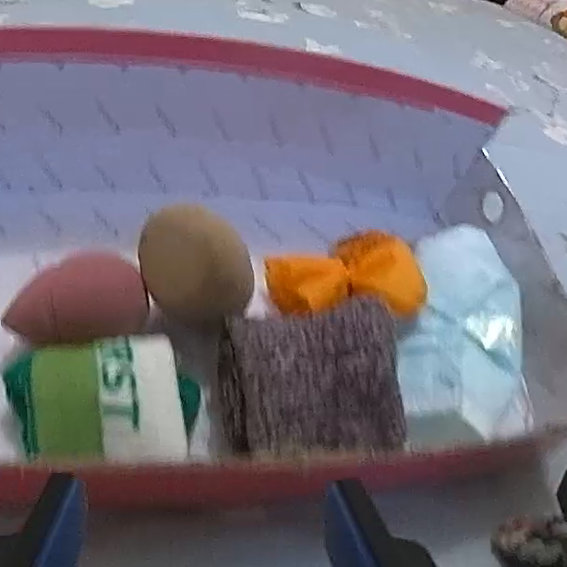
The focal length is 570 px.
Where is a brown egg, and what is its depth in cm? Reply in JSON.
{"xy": [194, 264], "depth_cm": 20.1}
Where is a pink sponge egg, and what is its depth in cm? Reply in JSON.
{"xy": [77, 304], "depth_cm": 19.4}
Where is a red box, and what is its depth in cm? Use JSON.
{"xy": [224, 486], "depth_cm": 16.7}
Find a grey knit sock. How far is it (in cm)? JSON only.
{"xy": [312, 387], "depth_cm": 18.4}
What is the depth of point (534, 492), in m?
0.22
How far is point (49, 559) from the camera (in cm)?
9.1
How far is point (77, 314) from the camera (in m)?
0.19
